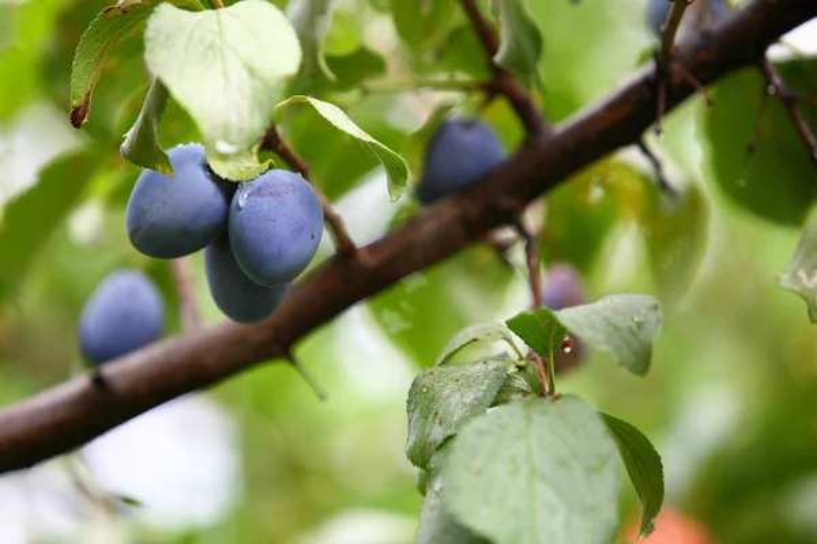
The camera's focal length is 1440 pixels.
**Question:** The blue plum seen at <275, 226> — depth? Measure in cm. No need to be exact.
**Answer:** 42

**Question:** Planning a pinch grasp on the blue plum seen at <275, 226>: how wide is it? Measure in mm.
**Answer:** 28

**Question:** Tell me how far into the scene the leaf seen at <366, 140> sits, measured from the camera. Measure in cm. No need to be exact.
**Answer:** 39

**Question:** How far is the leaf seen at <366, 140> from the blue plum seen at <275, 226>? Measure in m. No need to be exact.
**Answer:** 0.04

